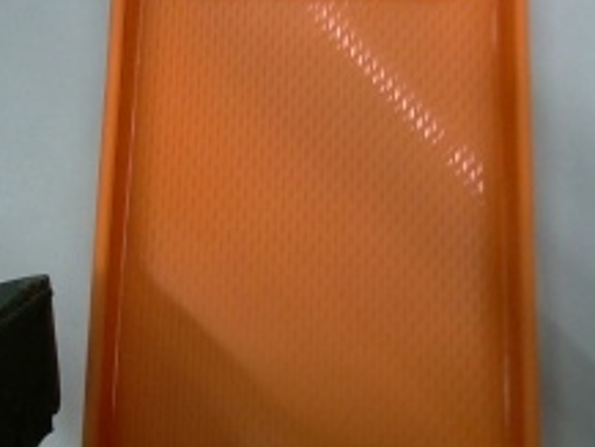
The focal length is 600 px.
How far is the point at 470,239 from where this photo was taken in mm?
111

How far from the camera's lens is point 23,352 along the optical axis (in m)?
0.075

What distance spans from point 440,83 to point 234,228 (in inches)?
1.92

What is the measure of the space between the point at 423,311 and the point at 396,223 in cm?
1.7

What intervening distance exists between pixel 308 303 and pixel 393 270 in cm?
1.7

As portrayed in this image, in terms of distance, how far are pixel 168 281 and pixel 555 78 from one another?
3.35 inches

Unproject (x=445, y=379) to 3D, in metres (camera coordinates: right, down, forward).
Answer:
(0.026, 0.028, 0.106)

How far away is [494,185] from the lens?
0.113 m

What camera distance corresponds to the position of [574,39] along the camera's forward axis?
0.122 meters

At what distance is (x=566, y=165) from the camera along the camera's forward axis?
0.116 m

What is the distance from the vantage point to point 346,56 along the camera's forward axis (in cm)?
11.9

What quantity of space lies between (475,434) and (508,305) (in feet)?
0.078

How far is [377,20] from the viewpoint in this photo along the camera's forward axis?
12.0 centimetres

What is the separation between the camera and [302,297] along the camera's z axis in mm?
110

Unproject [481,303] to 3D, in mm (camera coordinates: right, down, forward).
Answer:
(33, 15, 109)

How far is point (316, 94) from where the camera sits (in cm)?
11.7

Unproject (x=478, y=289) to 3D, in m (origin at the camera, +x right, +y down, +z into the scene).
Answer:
(0.033, 0.012, 0.109)

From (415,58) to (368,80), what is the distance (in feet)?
0.033
